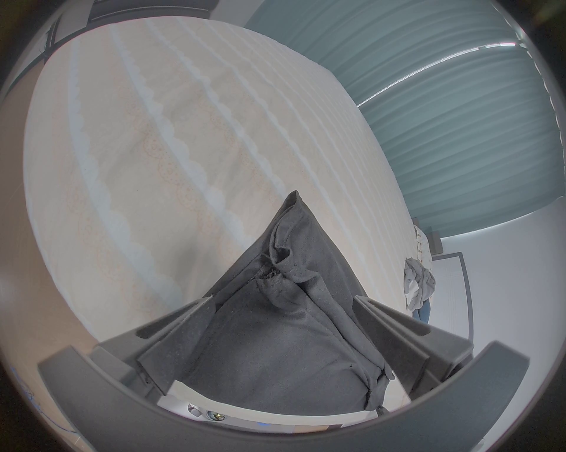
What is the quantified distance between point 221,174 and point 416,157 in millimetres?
1698

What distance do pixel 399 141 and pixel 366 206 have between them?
1328 mm

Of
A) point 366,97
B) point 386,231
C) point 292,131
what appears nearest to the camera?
point 292,131

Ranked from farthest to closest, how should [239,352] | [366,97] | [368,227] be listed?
[366,97], [368,227], [239,352]

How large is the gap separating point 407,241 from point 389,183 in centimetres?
34.4

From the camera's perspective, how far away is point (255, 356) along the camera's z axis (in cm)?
10.1

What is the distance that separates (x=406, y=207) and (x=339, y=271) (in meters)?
1.28

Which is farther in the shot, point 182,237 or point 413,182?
point 413,182

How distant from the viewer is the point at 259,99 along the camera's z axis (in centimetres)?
19.6

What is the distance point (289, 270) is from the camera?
5.21 inches

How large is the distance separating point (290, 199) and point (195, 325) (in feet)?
0.49

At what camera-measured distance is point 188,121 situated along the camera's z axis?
0.12 m

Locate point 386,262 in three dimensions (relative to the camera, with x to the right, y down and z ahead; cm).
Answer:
(29.5, 10.3, 37.5)

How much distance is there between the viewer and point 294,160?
210 mm

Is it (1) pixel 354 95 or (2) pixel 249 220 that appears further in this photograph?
(1) pixel 354 95

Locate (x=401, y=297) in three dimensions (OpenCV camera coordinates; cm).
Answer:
(44.9, 27.0, 45.1)

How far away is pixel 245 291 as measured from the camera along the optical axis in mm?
119

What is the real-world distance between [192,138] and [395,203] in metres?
0.88

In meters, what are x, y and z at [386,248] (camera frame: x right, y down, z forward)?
(0.304, 0.065, 0.394)

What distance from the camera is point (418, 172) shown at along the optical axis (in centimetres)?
111.7

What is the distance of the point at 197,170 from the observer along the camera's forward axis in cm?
12.1

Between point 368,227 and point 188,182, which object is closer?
point 188,182

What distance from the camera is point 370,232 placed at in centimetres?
33.2
